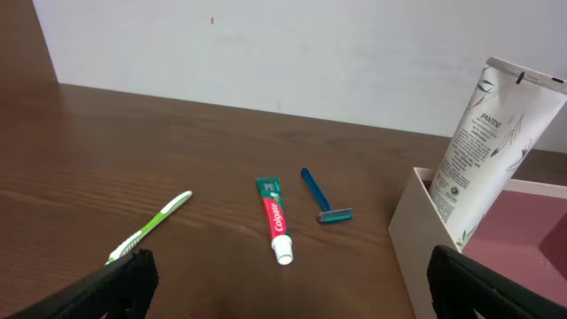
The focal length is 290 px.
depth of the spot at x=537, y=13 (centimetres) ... 47.7
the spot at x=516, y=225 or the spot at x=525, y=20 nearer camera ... spot at x=516, y=225
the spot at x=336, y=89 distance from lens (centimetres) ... 58.3
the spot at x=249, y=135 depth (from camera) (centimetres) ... 52.6
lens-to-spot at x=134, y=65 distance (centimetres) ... 59.9
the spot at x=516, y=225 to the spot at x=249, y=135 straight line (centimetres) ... 40.5
